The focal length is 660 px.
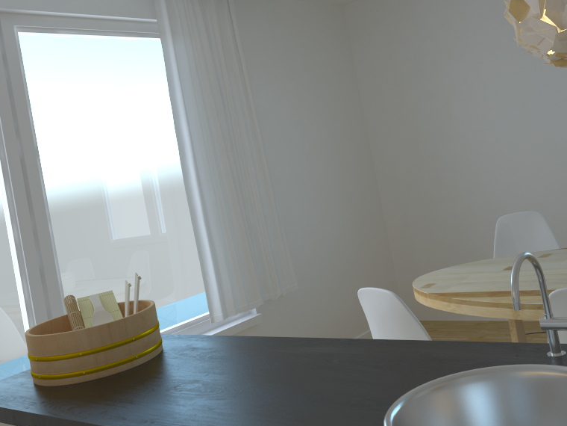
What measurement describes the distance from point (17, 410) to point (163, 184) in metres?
2.40

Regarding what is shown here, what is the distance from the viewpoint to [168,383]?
5.42 feet

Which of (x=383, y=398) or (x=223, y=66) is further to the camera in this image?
(x=223, y=66)

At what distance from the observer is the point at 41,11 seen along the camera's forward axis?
336cm

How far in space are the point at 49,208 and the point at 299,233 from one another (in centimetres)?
188

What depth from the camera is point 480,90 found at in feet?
16.0

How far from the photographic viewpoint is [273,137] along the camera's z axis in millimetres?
4637

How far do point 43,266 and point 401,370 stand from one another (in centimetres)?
239

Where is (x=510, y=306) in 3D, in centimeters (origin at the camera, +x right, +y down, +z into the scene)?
(90, 37, 267)

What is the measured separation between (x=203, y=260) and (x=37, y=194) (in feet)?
3.50

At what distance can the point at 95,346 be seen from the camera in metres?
1.82

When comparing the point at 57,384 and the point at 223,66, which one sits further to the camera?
the point at 223,66

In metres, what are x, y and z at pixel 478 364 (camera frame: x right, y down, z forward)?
(0.39, 0.30, 1.36)

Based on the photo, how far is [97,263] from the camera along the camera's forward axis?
3591 mm

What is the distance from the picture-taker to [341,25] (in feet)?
17.8

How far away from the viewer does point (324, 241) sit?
495 centimetres

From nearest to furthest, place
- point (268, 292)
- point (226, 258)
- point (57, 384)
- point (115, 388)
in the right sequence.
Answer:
point (115, 388)
point (57, 384)
point (226, 258)
point (268, 292)

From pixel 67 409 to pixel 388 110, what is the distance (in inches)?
167

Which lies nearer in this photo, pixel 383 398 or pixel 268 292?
pixel 383 398

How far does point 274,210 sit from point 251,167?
35 cm

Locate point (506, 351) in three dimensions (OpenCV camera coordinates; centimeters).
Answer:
(46, 28, 140)

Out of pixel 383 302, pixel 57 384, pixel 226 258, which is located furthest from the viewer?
pixel 226 258

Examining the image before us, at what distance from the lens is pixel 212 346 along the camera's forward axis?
1933 millimetres
